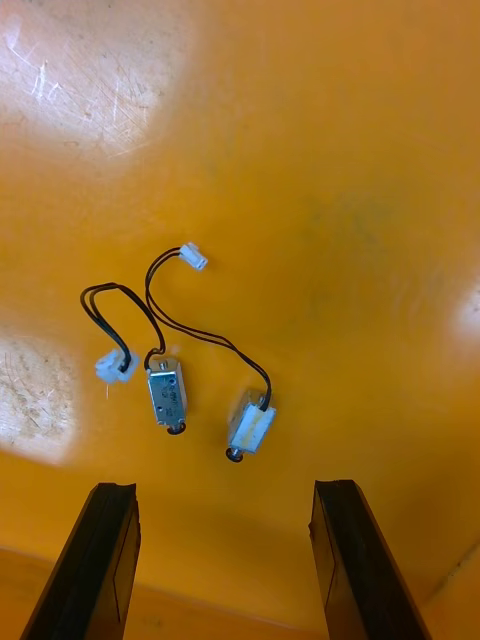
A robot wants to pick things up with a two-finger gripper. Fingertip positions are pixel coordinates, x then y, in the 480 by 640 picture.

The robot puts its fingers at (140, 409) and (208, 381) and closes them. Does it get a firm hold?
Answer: Yes

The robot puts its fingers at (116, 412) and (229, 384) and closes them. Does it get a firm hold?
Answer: Yes

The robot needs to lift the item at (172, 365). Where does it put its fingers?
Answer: [[124, 398], [216, 391]]

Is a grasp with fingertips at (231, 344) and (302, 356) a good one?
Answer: No

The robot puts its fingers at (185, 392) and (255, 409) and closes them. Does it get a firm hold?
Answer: No

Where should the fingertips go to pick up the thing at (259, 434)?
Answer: [[218, 401], [285, 412]]

